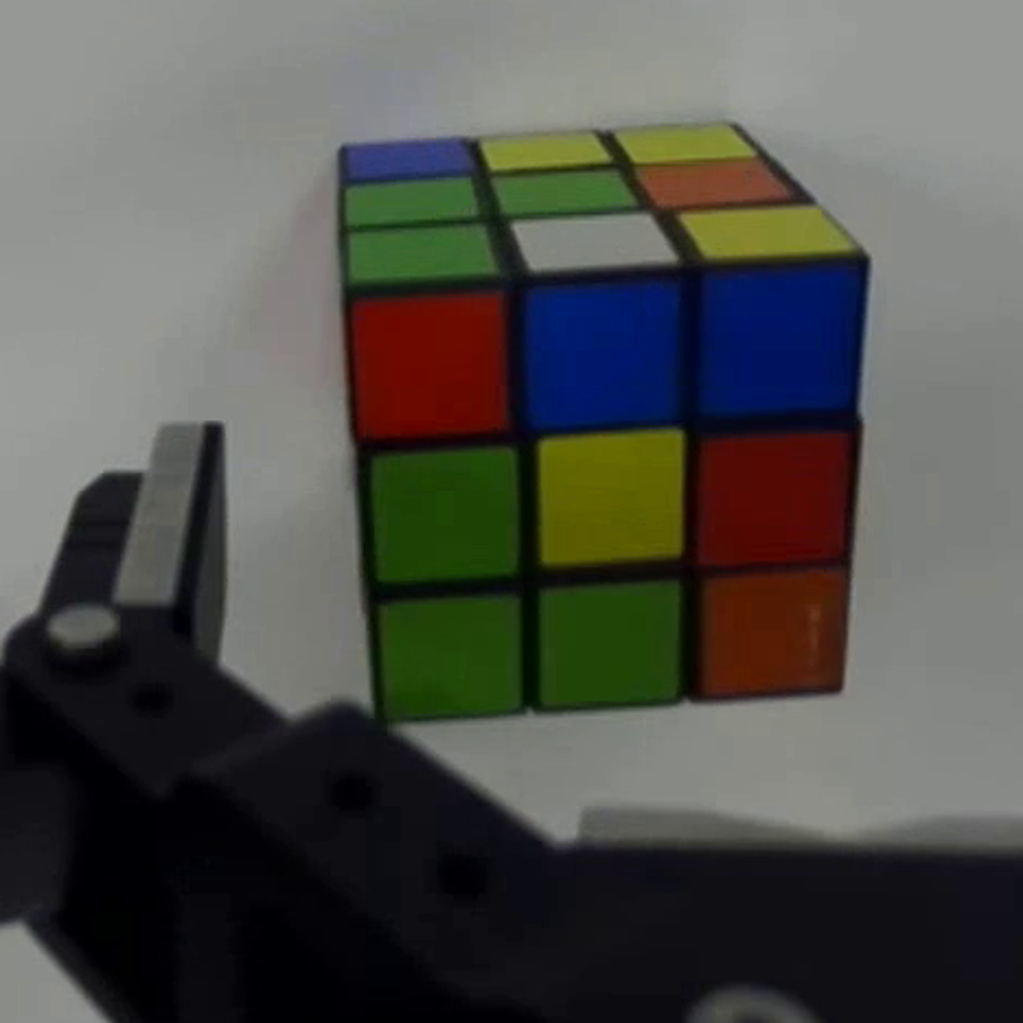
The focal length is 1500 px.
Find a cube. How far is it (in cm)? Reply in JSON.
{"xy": [599, 274], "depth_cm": 15.0}
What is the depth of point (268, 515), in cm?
22.0
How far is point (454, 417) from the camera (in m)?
0.156
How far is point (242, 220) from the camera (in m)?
0.203
